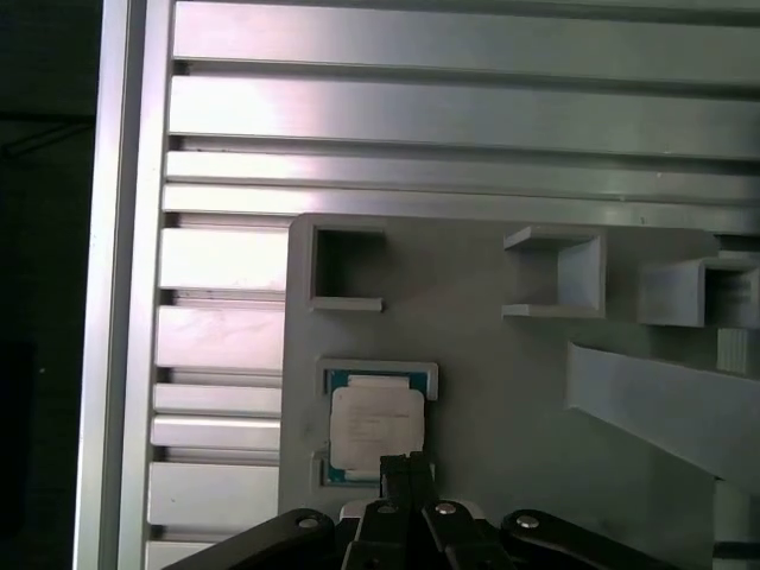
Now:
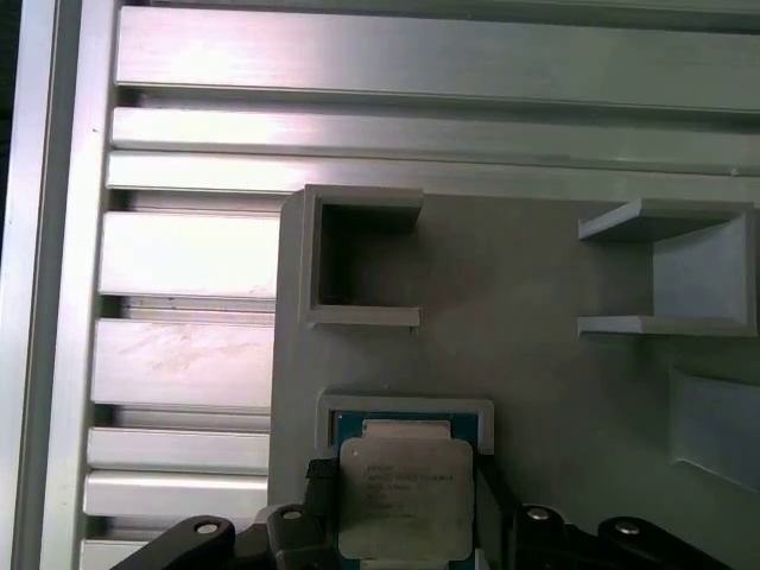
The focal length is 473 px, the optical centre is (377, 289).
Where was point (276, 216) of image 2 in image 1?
[285, 231]
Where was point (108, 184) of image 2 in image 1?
[164, 208]
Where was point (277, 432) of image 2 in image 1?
[287, 386]
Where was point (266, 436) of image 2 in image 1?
[279, 389]
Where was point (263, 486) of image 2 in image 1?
[276, 425]
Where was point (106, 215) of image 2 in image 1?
[163, 231]
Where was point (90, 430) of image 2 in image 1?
[155, 386]
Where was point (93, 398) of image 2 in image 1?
[156, 363]
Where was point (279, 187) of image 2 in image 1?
[288, 209]
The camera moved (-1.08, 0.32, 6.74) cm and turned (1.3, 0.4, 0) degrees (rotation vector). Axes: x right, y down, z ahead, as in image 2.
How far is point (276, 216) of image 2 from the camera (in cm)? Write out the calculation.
Same point in image 1: (285, 231)
Lens distortion: small
With the camera's turn undone = (285, 231) rotated by (-1.3, -0.4, 0) degrees = (282, 242)
Parallax in y = 242 - 216 = 26 px
Pixels from centre = 242 - 289 = -47 px
Depth = (focal length · move down - pixels from centre · move ahead) / parallax = (473 · 0.32 - (-47) · 6.74) / 26 = (151.36 - (-316.78)) / 26 = 468.14 / 26 = 18.0 cm
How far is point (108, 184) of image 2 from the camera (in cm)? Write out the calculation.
Same point in image 1: (164, 208)
Lens distortion: small
With the camera's turn undone = (164, 208) rotated by (-1.3, -0.4, 0) degrees = (161, 219)
Parallax in x = 161 - 108 = 53 px
Pixels from centre = 161 - 377 = -216 px
Depth = (focal length · move right - pixels from centre · move ahead) / parallax = (473 · (-1.08) - (-216) · 6.74) / 53 = (-510.84 - (-1455.84)) / 53 = 945 / 53 = 17.8 cm
